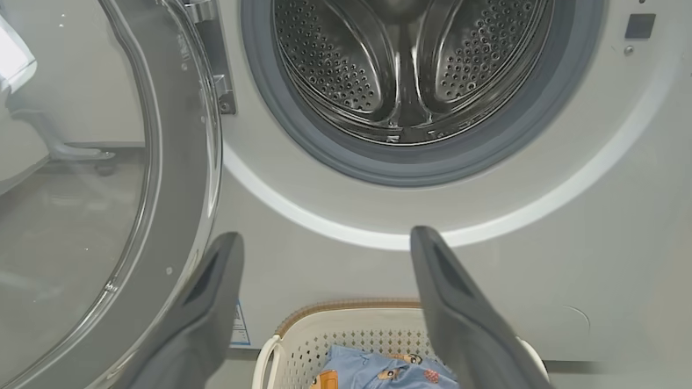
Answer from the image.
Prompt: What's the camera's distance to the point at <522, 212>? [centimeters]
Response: 51.3

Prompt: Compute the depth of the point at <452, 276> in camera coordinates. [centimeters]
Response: 9.3

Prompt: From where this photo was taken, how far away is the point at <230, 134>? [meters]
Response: 0.486

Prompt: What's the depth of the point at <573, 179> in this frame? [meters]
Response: 0.487

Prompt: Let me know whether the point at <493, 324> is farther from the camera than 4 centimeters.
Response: yes

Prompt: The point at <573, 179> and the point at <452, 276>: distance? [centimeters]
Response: 45.4

